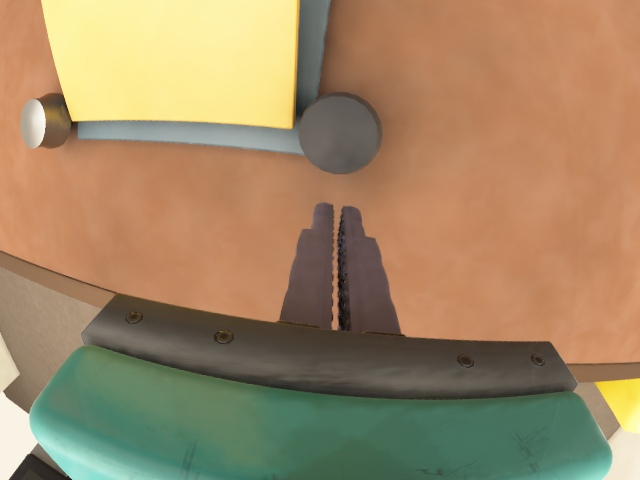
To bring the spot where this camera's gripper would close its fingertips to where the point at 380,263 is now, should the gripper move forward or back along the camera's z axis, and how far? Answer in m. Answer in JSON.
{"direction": "back", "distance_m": 0.070}

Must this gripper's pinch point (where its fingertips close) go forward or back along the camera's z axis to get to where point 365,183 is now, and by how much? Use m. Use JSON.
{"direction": "forward", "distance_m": 0.023}

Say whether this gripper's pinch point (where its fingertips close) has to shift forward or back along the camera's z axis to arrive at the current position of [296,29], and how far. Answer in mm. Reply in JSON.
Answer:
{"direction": "back", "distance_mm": 54}

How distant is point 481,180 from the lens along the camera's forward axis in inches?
8.59

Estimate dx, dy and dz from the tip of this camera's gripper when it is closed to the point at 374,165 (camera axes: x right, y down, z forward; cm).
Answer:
(2.9, -4.1, 1.7)

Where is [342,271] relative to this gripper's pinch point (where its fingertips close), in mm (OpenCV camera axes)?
(0, 25, -66)

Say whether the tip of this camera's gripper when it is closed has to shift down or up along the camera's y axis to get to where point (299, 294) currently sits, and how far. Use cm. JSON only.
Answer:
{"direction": "down", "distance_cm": 3.0}

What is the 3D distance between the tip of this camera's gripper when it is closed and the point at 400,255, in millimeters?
69

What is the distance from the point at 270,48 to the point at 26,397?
4129 mm

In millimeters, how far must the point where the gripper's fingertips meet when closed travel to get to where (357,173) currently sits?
45

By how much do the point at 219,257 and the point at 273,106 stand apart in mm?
137

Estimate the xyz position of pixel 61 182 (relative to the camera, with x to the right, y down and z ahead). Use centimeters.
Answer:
(-26.7, -5.9, 26.2)

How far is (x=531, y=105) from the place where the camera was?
7.55 inches

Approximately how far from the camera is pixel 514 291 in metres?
0.246

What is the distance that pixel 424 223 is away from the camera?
0.236 metres

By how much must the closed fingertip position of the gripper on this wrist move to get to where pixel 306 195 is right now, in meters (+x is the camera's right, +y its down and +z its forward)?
(-0.020, -0.021, 0.031)

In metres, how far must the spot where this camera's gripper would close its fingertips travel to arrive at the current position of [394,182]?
0.056

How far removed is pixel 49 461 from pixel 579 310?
0.969 meters

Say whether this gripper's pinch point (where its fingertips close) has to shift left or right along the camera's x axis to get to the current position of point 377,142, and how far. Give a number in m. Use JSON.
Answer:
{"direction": "right", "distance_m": 0.024}

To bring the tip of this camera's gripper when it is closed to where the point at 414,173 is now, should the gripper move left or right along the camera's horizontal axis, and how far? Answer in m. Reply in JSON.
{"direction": "right", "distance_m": 0.057}
